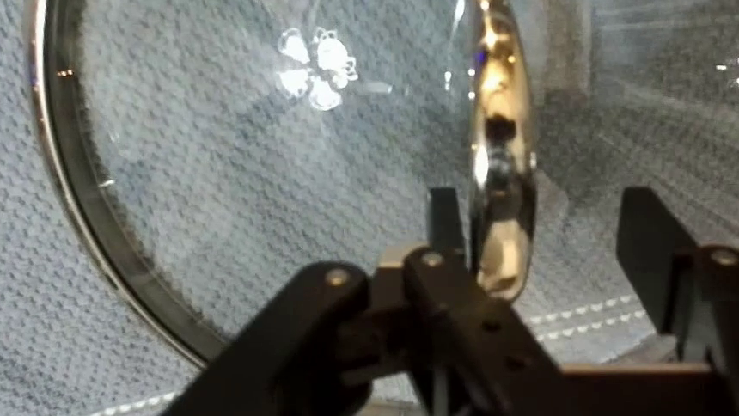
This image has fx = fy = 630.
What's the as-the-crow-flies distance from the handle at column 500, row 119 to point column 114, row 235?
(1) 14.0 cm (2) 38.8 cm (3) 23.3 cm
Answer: 1
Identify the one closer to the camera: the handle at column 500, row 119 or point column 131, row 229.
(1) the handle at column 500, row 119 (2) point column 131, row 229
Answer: 1
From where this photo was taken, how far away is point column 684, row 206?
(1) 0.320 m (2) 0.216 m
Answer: 2
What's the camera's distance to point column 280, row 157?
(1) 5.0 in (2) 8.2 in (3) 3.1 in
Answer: 2
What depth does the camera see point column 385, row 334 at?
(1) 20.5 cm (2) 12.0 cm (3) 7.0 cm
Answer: 2
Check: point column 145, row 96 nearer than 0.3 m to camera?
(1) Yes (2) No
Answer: 1
